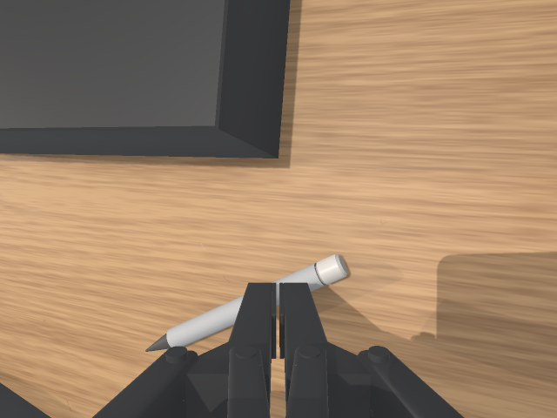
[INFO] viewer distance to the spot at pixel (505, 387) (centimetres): 13.2
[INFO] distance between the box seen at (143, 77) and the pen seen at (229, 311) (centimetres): 9.0
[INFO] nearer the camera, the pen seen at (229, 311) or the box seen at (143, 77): box
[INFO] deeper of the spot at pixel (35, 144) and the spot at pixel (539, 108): spot at pixel (35, 144)
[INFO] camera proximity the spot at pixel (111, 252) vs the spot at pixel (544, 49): spot at pixel (544, 49)
